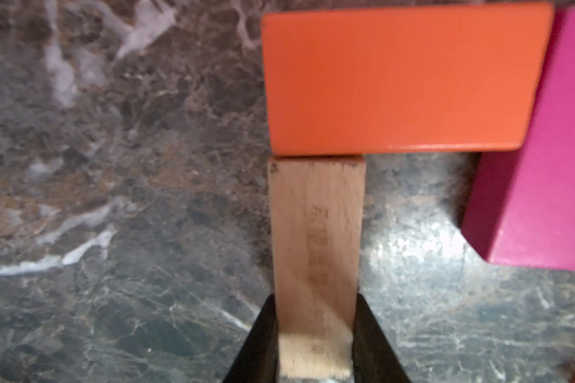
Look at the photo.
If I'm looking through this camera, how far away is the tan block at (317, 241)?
70 mm

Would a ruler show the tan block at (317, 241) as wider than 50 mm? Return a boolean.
false

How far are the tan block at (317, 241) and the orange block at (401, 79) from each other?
44 mm

